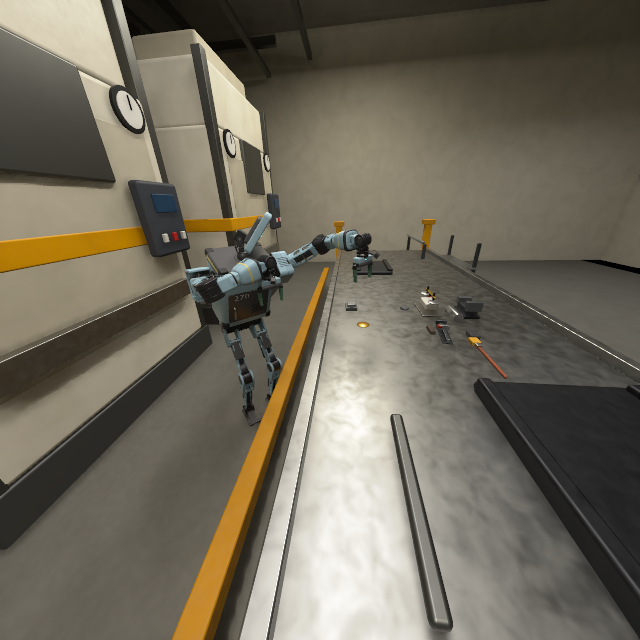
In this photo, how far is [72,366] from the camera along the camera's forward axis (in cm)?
148.6

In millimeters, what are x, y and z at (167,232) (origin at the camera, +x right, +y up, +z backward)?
(-1312, 753, -2066)

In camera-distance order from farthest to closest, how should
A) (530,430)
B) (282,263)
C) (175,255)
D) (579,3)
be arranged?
(579,3) > (175,255) > (282,263) > (530,430)

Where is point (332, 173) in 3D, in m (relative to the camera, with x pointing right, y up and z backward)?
(0.328, 3.842, -6.300)

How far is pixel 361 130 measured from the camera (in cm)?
584.6

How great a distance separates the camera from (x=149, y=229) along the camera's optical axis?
191.0 centimetres

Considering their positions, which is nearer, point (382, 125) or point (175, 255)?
point (175, 255)

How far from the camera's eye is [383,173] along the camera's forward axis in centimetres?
617.4

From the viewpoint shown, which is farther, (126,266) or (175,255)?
(175,255)

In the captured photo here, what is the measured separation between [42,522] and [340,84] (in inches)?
315.94

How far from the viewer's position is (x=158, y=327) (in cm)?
215.6

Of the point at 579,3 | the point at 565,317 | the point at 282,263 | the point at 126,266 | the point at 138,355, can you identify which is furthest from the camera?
the point at 579,3

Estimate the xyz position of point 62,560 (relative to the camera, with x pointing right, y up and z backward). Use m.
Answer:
(-1.262, -1.179, -1.178)

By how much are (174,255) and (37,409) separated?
59.04 inches

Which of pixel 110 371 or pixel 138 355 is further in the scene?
pixel 138 355

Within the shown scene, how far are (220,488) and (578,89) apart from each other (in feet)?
30.497

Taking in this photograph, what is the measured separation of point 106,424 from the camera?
1.705 metres

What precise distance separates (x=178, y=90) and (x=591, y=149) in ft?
27.644

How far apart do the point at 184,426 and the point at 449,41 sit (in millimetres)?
8301

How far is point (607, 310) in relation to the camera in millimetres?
3571

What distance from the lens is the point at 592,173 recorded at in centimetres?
570.5

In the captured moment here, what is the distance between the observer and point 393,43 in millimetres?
5147

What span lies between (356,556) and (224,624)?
3.272 ft
